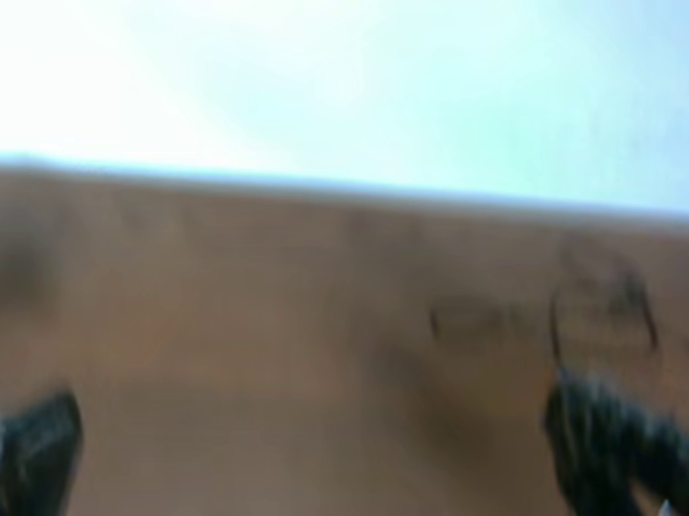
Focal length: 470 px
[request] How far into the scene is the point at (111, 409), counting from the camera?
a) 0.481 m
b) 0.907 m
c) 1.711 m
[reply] a) 0.481 m
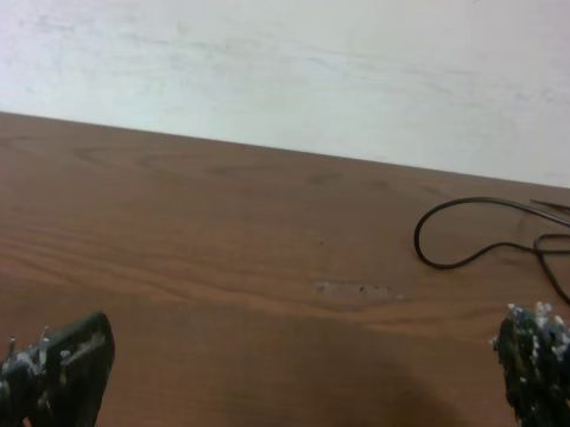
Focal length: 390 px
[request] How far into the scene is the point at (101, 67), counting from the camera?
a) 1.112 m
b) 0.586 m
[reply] b) 0.586 m
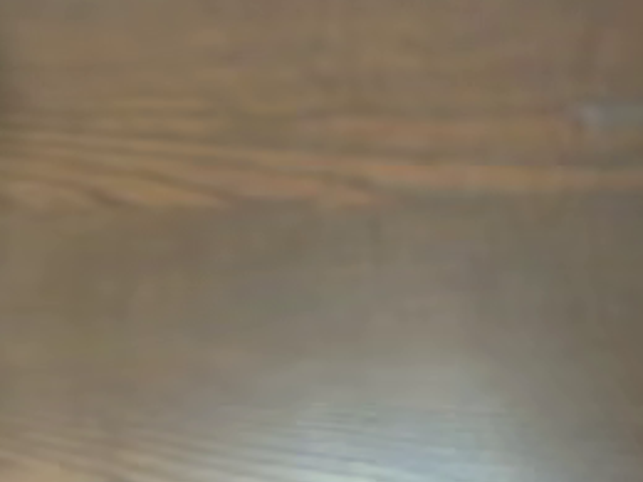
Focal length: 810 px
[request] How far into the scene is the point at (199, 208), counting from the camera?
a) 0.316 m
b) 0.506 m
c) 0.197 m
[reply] b) 0.506 m
